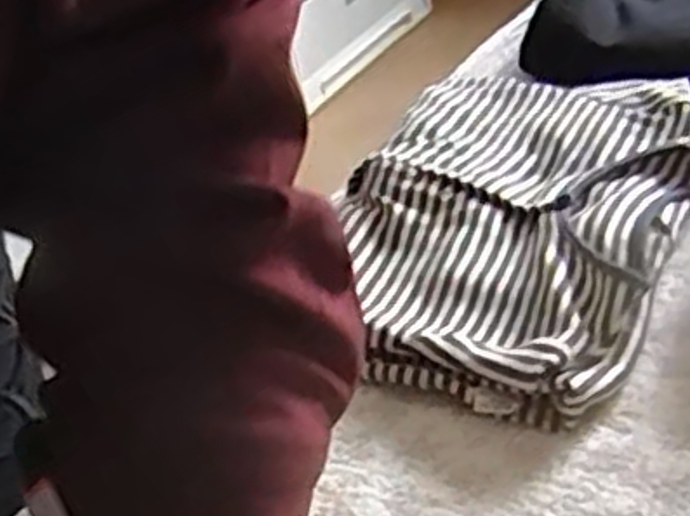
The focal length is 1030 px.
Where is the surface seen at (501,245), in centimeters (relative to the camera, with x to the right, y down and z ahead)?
(9.3, -0.7, 61.2)

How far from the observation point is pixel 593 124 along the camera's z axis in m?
0.689

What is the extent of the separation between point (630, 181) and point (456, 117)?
148 mm

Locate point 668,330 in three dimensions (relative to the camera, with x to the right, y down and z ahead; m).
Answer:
(0.184, 0.040, 0.571)

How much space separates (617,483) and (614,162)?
0.244m

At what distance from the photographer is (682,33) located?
2.479 feet

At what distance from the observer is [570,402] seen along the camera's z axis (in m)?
0.508

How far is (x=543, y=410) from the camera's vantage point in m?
0.527

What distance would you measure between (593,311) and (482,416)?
8.2 centimetres

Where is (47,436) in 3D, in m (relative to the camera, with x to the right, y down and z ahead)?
(-0.104, 0.064, 0.382)

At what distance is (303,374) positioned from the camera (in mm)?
356

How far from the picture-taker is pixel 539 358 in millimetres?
516

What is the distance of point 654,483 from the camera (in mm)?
484

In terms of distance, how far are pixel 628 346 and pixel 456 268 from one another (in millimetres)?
114

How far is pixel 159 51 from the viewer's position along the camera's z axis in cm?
31.6

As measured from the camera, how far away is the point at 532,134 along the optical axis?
699 millimetres

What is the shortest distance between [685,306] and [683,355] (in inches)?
1.64

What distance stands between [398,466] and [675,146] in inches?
11.40
